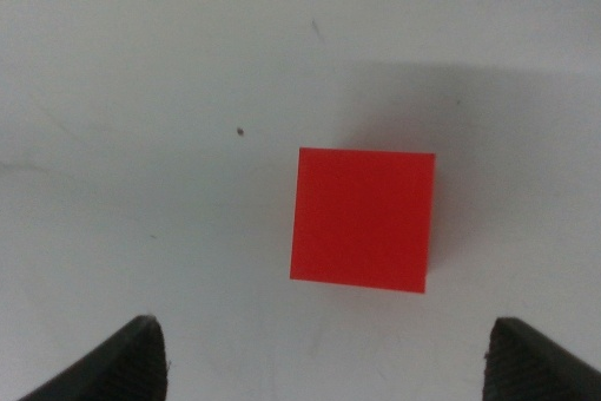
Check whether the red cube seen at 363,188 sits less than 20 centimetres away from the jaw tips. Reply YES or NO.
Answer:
YES
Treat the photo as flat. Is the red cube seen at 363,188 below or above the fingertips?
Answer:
above
